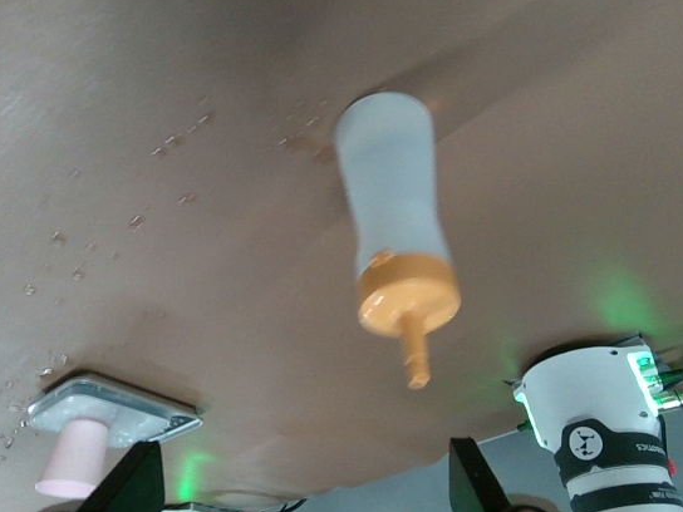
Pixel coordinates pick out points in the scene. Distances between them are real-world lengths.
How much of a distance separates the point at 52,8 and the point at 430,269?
26.5 cm

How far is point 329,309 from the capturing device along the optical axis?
1.765 feet

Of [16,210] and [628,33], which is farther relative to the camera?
[16,210]

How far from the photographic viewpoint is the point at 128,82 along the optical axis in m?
0.322

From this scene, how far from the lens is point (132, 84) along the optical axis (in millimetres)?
324

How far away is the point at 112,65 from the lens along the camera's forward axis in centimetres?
31.3

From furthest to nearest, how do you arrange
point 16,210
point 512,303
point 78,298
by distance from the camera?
point 512,303 → point 78,298 → point 16,210

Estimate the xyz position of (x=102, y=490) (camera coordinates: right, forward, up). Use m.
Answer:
(-0.059, 0.117, -0.058)

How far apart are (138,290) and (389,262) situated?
1.142ft

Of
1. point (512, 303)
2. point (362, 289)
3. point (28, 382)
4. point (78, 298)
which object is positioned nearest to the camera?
point (362, 289)

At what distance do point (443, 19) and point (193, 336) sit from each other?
1.421ft

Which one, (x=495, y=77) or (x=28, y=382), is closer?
(x=495, y=77)

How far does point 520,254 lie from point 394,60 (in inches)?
9.64

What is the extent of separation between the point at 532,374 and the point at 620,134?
1.207 feet

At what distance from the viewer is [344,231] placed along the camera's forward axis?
442 millimetres

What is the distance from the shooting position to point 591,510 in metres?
0.523

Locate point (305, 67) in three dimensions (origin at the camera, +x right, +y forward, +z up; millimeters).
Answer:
(-23, 319, 123)

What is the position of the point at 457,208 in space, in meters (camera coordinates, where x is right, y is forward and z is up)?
(0.101, 0.424, 0.041)

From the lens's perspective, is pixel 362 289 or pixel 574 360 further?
pixel 574 360

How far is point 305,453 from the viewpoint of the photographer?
909 millimetres

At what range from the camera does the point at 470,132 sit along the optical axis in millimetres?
363

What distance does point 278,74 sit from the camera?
0.322 metres

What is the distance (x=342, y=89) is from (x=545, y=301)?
35.1 centimetres
